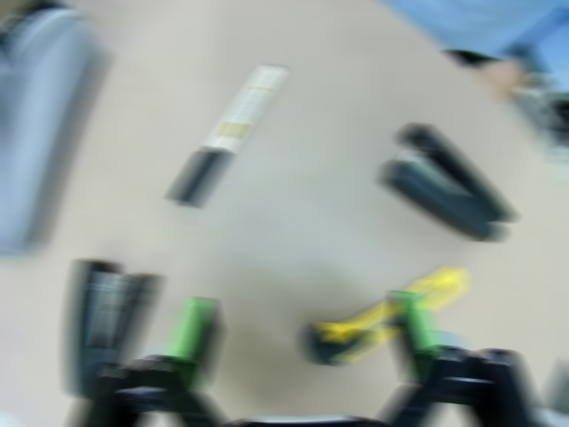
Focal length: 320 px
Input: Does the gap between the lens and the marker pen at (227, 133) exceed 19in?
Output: No.
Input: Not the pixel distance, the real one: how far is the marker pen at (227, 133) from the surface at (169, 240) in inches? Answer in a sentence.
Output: My estimate is 3.7in.
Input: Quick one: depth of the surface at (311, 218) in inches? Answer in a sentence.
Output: It's 10.0in away.
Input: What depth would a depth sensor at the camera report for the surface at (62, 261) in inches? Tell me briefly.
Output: Around 8.9in.
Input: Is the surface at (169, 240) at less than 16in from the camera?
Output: Yes.
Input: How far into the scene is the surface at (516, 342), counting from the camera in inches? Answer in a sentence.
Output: It's about 10.5in away.
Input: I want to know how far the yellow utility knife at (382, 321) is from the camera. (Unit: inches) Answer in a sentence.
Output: It's about 9.9in away.
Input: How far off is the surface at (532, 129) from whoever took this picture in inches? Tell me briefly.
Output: Approximately 48.5in.
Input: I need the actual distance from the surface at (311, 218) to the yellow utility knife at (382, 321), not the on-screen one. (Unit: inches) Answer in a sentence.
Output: I'd say 4.1in.
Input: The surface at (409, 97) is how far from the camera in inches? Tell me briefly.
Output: Estimated at 10.9in.
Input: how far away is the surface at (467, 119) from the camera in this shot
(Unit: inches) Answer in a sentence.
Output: The camera is 11.2in from the surface at (467, 119).
